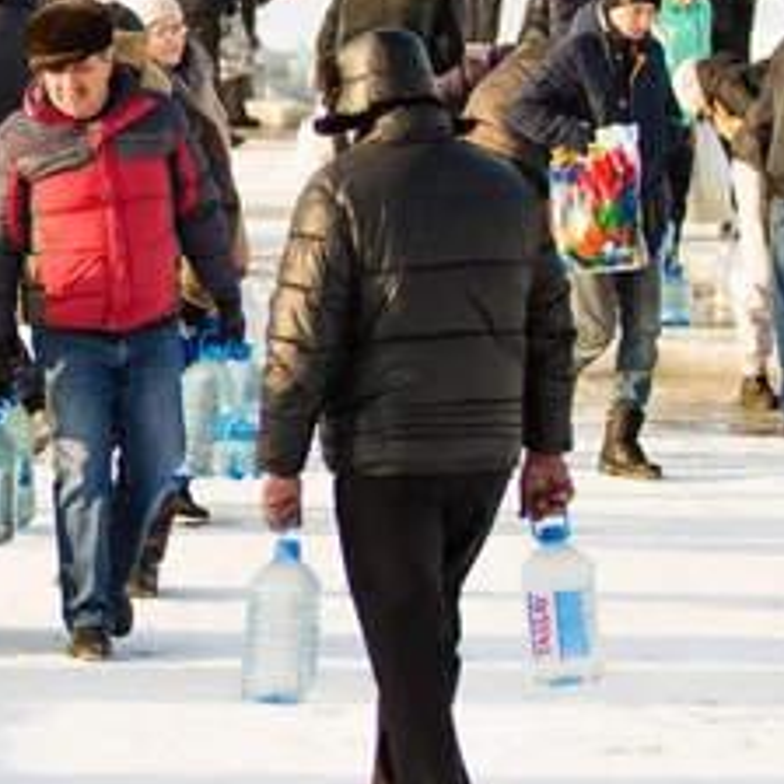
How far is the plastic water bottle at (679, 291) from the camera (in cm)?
2250.0
